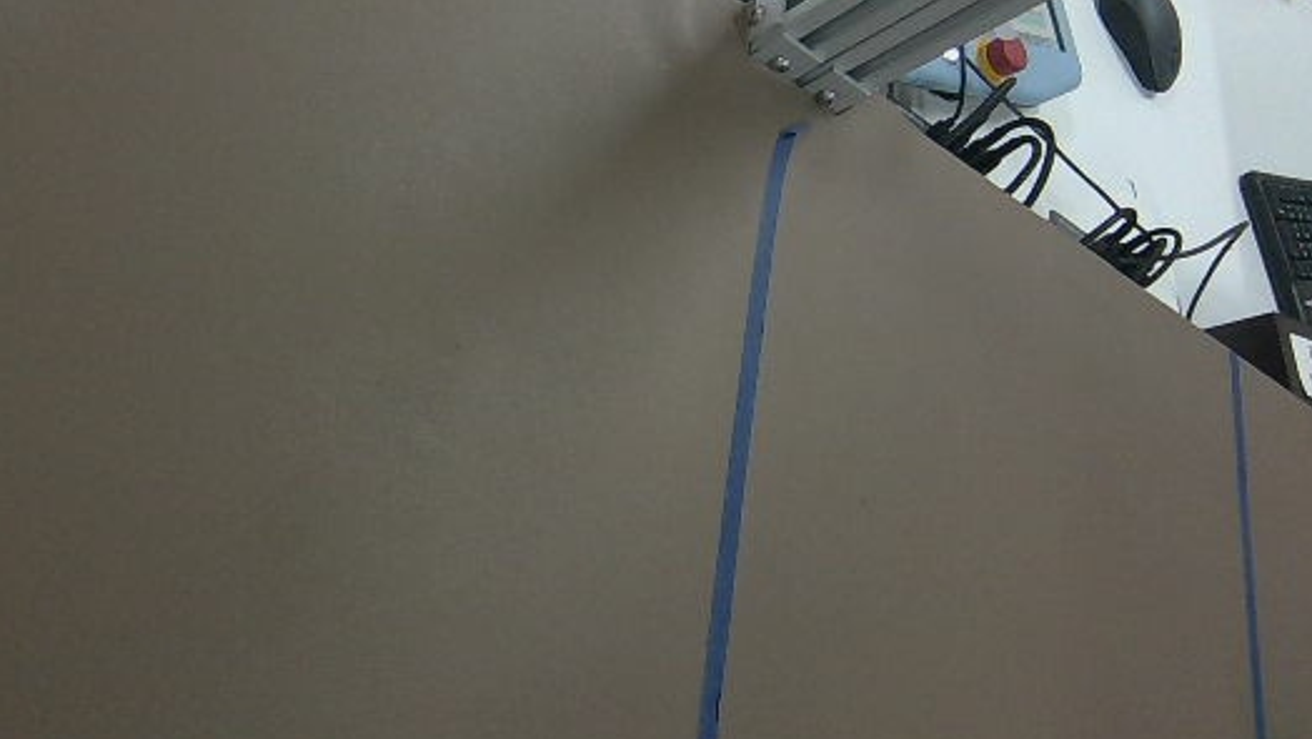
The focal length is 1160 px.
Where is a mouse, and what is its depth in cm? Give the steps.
Pixel: (1140, 16)
Edge pixels: (1116, 46), (1175, 12)
Size in pixels = √((1175 - 1116)² + (46 - 12)²) = 68 px
Real size ≈ 5.9 cm
Depth = focal length · real size / size in pixels = 1160 · 5.9 / 68 = 100.6 cm
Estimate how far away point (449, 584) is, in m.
0.386
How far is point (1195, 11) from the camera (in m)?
1.137
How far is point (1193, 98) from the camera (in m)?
1.074
